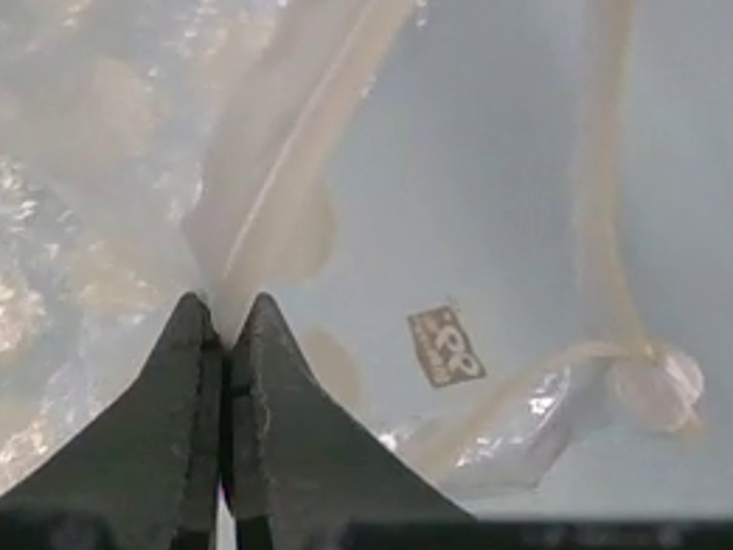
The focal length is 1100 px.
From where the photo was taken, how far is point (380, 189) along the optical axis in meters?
0.390

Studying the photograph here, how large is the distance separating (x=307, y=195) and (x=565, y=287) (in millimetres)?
117

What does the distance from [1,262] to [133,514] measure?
0.853ft

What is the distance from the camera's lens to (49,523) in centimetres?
3.6

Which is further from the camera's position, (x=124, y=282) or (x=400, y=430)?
(x=400, y=430)

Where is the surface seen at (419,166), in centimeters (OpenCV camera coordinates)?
(1.8, -3.9, 39.7)

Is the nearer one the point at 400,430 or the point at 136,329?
the point at 136,329

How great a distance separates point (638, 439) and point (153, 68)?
247mm

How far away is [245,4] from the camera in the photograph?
0.346 m

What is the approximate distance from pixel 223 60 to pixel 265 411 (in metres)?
0.257

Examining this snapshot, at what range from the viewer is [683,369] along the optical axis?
18.39 inches

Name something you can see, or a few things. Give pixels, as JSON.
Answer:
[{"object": "zipper", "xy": [372, 23]}]

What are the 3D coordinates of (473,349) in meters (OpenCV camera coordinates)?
(0.037, 0.026, 0.414)

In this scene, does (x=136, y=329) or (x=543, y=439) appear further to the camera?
(x=543, y=439)

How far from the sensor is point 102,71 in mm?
329

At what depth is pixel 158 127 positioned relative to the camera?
0.338m

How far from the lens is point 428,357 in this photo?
0.405 metres

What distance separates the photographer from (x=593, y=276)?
44.0 cm
